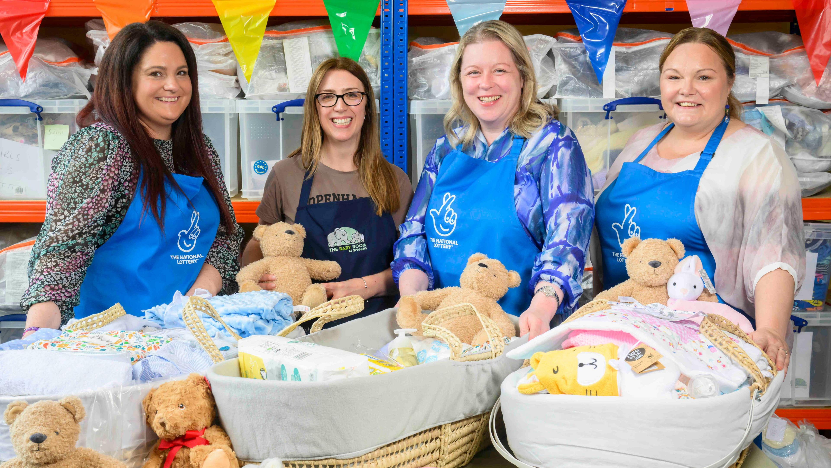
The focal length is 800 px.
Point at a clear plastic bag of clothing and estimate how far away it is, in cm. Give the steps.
Location: (204, 52)
Edges: (86, 28), (236, 68)
Size in the image = sqrt((236 - 86)^2 + (68 - 28)^2) = 155 px
Actual size ≈ 56.2 cm
Depth = focal length * actual size / size in the image = 800 * 56.2 / 155 = 290.1 cm
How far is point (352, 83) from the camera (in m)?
2.48
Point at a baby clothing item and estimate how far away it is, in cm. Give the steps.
Location: (232, 312)
Edges: (142, 311), (293, 312)
Size in the image = sqrt((293 - 142)^2 + (312 - 311)^2) = 151 px
Actual size ≈ 33.9 cm
Depth = focal length * actual size / size in the image = 800 * 33.9 / 151 = 179.6 cm
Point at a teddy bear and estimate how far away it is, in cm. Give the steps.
Location: (648, 271)
Edges: (595, 299), (683, 249)
Size in the image = sqrt((683 - 595)^2 + (299 - 249)^2) = 101 px
Actual size ≈ 23.5 cm
Depth = focal length * actual size / size in the image = 800 * 23.5 / 101 = 186.1 cm
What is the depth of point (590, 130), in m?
2.86
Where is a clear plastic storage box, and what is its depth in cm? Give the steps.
Location: (265, 139)
Edges: (243, 197), (283, 101)
Size in the image = sqrt((283 - 243)^2 + (197 - 101)^2) = 104 px
Actual size ≈ 38.5 cm
Depth = focal length * actual size / size in the image = 800 * 38.5 / 104 = 296.2 cm
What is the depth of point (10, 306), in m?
2.95
